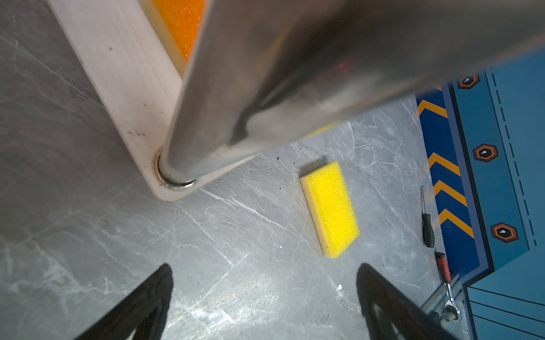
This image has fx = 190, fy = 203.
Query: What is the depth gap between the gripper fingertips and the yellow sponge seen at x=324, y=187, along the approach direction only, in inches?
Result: 7.0 inches from the fingertips.
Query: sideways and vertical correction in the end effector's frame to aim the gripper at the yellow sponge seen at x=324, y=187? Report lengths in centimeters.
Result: You'd move 8.6 centimeters to the right and 6.4 centimeters down.
